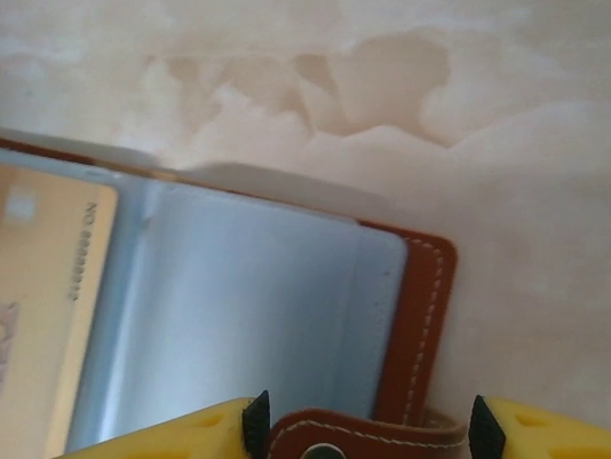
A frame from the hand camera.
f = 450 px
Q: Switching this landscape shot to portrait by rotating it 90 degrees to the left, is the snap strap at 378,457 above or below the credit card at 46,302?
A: Above
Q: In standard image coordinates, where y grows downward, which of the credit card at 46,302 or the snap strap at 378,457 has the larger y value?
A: The snap strap
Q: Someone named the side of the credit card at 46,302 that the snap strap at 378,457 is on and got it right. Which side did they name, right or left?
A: Right
